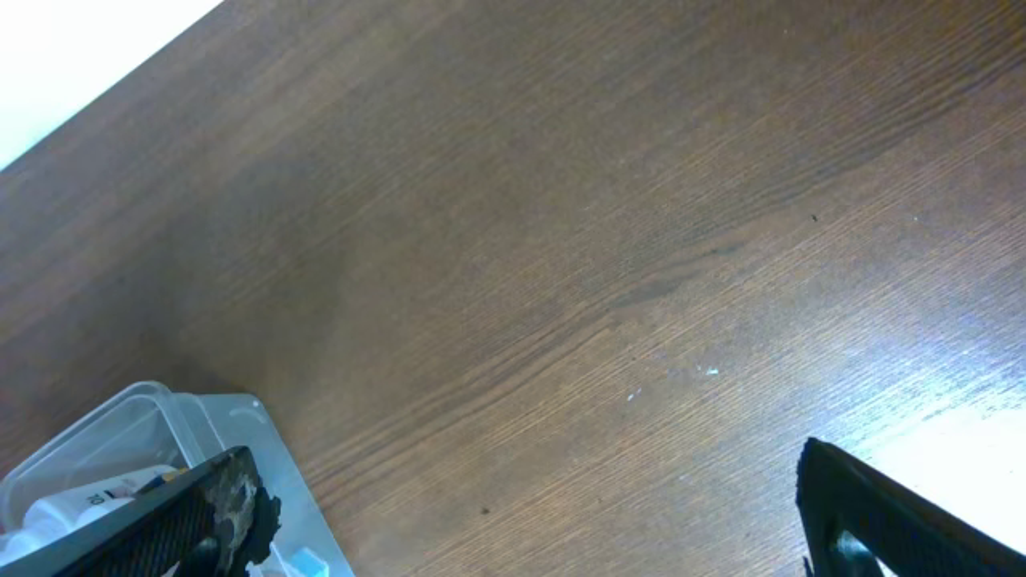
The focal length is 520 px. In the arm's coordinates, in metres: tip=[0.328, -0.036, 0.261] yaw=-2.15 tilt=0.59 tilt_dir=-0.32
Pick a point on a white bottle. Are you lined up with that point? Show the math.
White bottle: at (69, 510)
Going straight down, the gripper lands at: (579, 392)
Error right in the image ≈ -0.307 m
Error up in the image ≈ -0.070 m
Image right, in the arm's axes = (cos(yaw), sin(yaw)) = (cos(-2.15), sin(-2.15)) = (-0.547, -0.837)
Image up, in the arm's axes = (-sin(yaw), cos(yaw)) = (0.837, -0.547)
Move = error right × image right + error up × image up = -0.307 × (-0.547, -0.837) + (-0.070) × (0.837, -0.547) = (0.109, 0.295) m
Goal = tip + move = (0.328, -0.036) + (0.109, 0.295) = (0.437, 0.259) m
Length of the move = √(0.109² + 0.295²) = 0.314 m
Lined up (within 0.02 m)? 0.314 ≥ 0.02, so no
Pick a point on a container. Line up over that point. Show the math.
Container: at (154, 427)
Going straight down, the gripper lands at: (579, 392)
Error right in the image ≈ -0.269 m
Error up in the image ≈ -0.022 m
Image right, in the arm's axes = (cos(yaw), sin(yaw)) = (cos(-2.15), sin(-2.15)) = (-0.547, -0.837)
Image up, in the arm's axes = (-sin(yaw), cos(yaw)) = (0.837, -0.547)
Move = error right × image right + error up × image up = -0.269 × (-0.547, -0.837) + (-0.022) × (0.837, -0.547) = (0.129, 0.237) m
Goal = tip + move = (0.328, -0.036) + (0.129, 0.237) = (0.457, 0.201) m
Length of the move = √(0.129² + 0.237²) = 0.270 m
Lined up already (within 0.02 m)? 0.270 ≥ 0.02, so no
